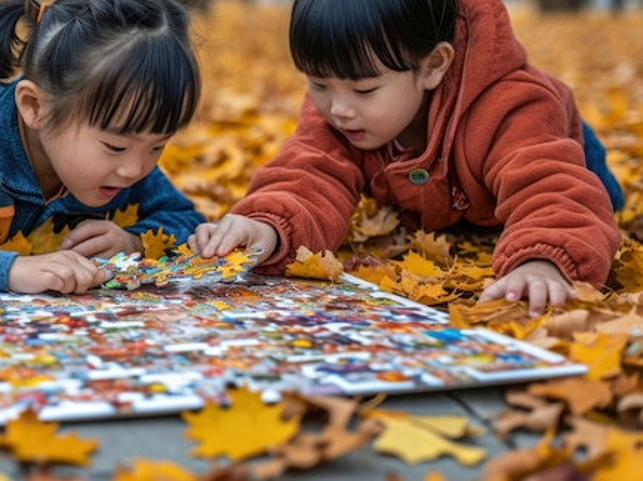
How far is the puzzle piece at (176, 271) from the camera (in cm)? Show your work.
Edges: (99, 268), (260, 253)
Real size ≈ 33.5 cm
Size in pixels = √((260 - 99)² + (268 - 253)²) = 162 px
Focal length ≈ 1230 px
Distance = focal length · real size / size in pixels = 1230 · 33.5 / 162 = 254.4 cm
